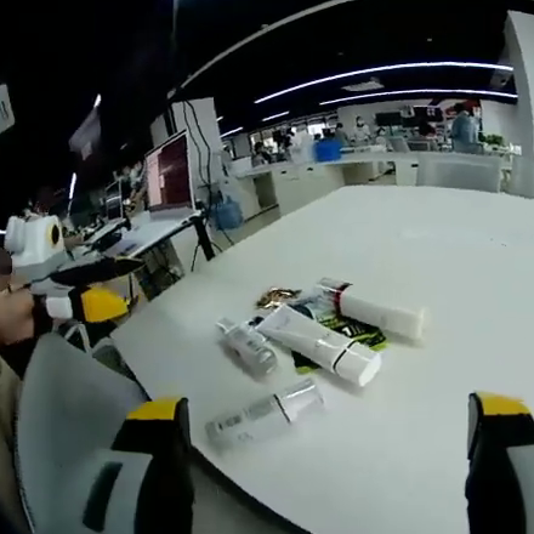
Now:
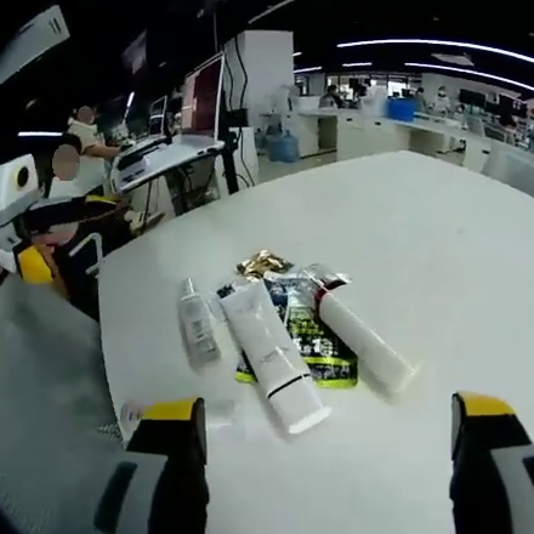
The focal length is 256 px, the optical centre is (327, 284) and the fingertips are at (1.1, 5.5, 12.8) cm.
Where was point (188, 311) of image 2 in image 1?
[237, 337]
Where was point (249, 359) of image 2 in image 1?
[303, 354]
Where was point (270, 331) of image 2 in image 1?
[310, 332]
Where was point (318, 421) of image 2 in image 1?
[374, 372]
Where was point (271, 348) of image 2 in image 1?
[316, 342]
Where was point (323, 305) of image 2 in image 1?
[342, 302]
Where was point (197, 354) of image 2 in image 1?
[257, 366]
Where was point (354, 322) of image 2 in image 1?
[369, 305]
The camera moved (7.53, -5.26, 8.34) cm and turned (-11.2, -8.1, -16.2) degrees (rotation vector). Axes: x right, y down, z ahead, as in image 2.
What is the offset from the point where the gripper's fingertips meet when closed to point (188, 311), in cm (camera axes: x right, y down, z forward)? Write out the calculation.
Same point in image 1: (237, 337)
Lens distortion: too large to triangulate
Depth ≈ 25.4 cm
Right of the camera ≈ -15.5 cm
Down from the camera ≈ 3.0 cm
From the fingertips = (right, down, depth) - fingertips = (-15.5, 3.0, 25.4) - (1.1, 5.5, 12.8) = (-16.6, -2.5, 12.6) cm
Would the fingertips close on that exact spot? no
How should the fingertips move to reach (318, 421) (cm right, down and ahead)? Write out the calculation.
Same point in image 1: (374, 372)
Lens distortion: too large to triangulate
Depth ≈ 18.6 cm
Right of the camera ≈ -0.7 cm
Down from the camera ≈ 11.1 cm
From the fingertips = (right, down, depth) - fingertips = (-0.7, 11.1, 18.6) - (1.1, 5.5, 12.8) = (-1.8, 5.6, 5.8) cm
Would the fingertips close on that exact spot? no
